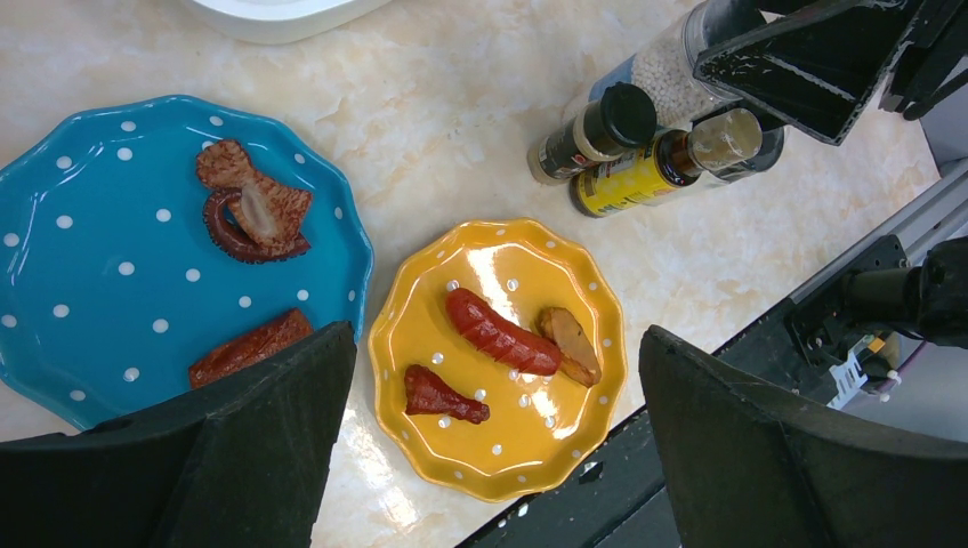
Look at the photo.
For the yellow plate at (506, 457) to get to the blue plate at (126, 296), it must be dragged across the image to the left.
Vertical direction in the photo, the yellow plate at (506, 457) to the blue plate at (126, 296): up.
